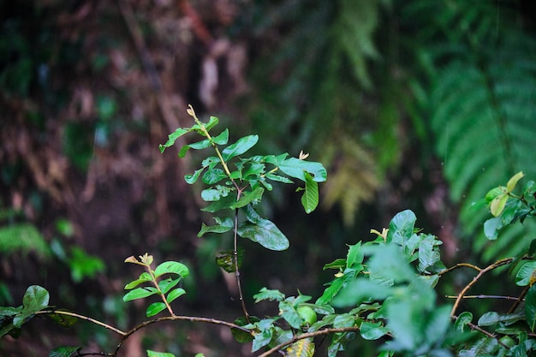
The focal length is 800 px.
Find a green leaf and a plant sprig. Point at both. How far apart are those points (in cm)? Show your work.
Green leaf: pixel (264, 235), depth ~ 93.3 cm
Plant sprig: pixel (157, 283), depth ~ 91.0 cm
Gap across the image ~ 13.4 cm
Depth gap = 93.3 - 91.0 = 2.3 cm
Straight-line distance = sqrt(gap across the image**2 + depth gap**2) = sqrt(13.4**2 + 2.3**2) = 13.6 cm
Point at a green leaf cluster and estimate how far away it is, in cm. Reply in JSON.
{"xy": [246, 181], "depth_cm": 98.6}
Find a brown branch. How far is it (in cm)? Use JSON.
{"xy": [178, 318], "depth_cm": 89.4}
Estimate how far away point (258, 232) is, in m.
0.938
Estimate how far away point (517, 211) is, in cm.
91.8
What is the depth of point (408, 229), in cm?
91.0
